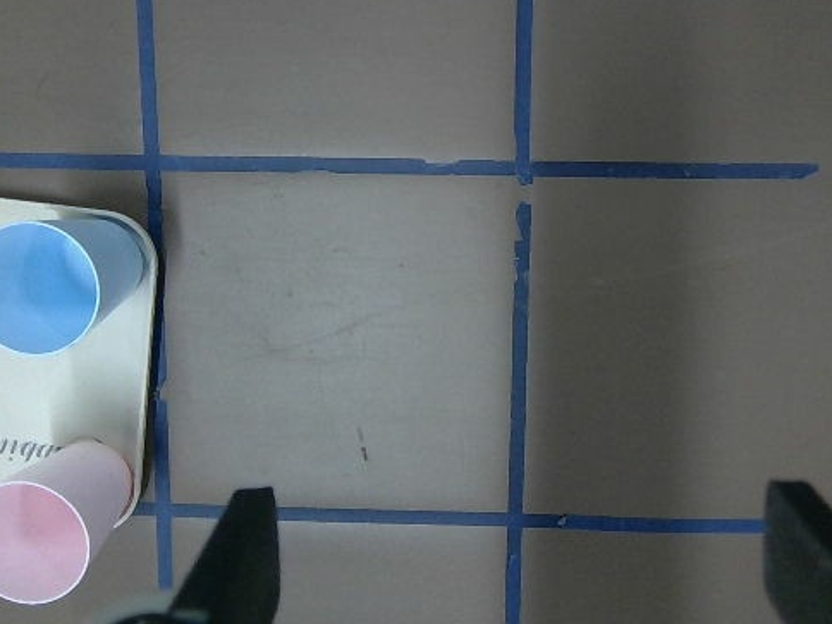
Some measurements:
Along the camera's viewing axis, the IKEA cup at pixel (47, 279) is 50 cm out.
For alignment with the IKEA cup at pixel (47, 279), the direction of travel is left.
